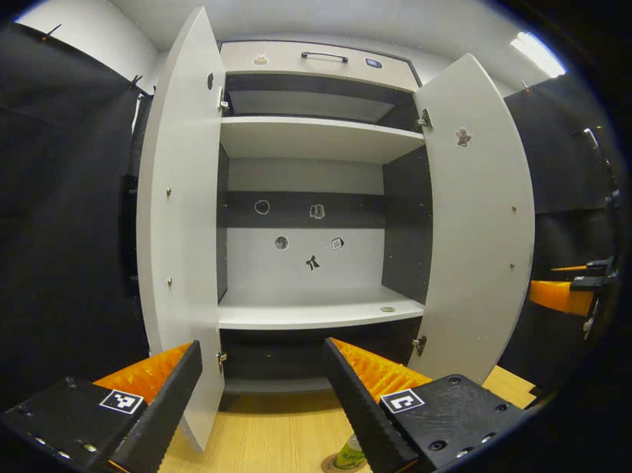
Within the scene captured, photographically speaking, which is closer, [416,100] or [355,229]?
[416,100]

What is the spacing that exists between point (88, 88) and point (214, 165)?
838 mm

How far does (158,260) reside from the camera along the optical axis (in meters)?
0.181

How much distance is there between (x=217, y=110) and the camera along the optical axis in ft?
1.232

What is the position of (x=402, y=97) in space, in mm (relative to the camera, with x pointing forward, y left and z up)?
(534, -259, 418)

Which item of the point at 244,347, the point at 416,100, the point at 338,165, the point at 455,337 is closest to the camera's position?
the point at 455,337

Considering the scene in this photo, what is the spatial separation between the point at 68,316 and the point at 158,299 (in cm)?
81.2

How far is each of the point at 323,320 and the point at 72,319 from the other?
0.877 metres

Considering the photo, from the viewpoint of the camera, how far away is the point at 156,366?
93mm

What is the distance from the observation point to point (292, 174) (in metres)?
0.716

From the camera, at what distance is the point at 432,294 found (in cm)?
51.4

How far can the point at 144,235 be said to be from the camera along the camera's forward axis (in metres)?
0.166

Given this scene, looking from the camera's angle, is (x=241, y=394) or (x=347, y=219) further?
(x=347, y=219)

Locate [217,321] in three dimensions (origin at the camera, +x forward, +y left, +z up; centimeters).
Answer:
(41.7, 18.3, -19.0)

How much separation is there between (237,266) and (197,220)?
0.415m

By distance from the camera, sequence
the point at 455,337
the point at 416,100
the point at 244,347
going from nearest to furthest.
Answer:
the point at 455,337
the point at 416,100
the point at 244,347

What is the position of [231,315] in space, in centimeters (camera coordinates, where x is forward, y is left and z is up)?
(47.6, 17.4, -19.5)

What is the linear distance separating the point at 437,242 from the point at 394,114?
0.435 meters

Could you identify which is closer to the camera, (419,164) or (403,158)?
(419,164)

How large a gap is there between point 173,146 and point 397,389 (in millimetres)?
287

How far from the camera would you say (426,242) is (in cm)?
56.5

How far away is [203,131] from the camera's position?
30.5 cm

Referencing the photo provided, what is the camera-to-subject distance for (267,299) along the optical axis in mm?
616
